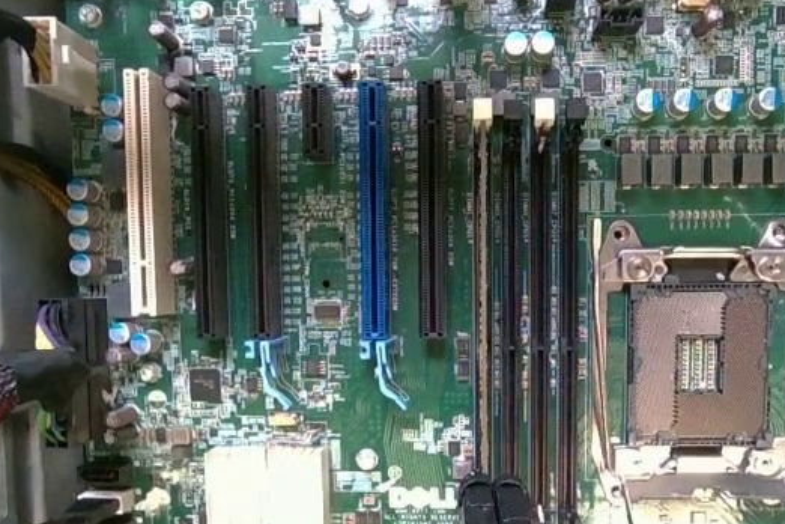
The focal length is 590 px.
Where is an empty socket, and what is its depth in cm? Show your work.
Position in the image: (700, 356)
Edges: (700, 286), (700, 441)
Apparent size = 441 - 286 = 155 px
True size: about 5.6 cm
Distance from the camera = focal length * true size / apparent size = 590 * 5.6 / 155 = 21.3 cm
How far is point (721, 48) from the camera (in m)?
0.21
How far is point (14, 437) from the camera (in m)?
0.21
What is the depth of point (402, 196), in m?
0.22
